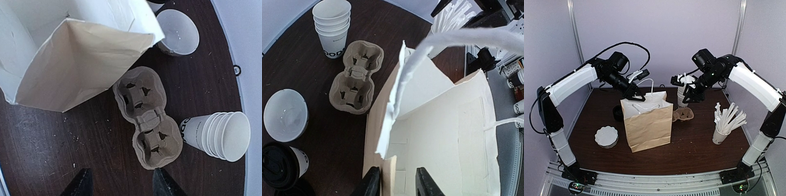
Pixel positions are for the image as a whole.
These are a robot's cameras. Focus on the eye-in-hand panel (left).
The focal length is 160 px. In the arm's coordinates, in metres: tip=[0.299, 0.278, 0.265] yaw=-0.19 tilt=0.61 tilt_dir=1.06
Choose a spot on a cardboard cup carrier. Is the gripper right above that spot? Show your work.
Cardboard cup carrier: pixel (146, 115)
Going straight down, the gripper lands at: (96, 134)
Error right in the image ≈ 0.097 m
Error up in the image ≈ 0.040 m
Image right, in the arm's axes = (cos(yaw), sin(yaw)) = (cos(-0.19), sin(-0.19)) = (0.982, -0.189)
Image up, in the arm's axes = (-sin(yaw), cos(yaw)) = (0.189, 0.982)
Move = error right × image right + error up × image up = 0.097 × (0.982, -0.189) + 0.040 × (0.189, 0.982) = (0.103, 0.021) m
New position = tip + move = (0.299, 0.278) + (0.103, 0.021) = (0.402, 0.299) m
Distance to move = √(0.103² + 0.021²) = 0.105 m
Lined up (within 0.02 m)? 0.105 ≥ 0.02, so no
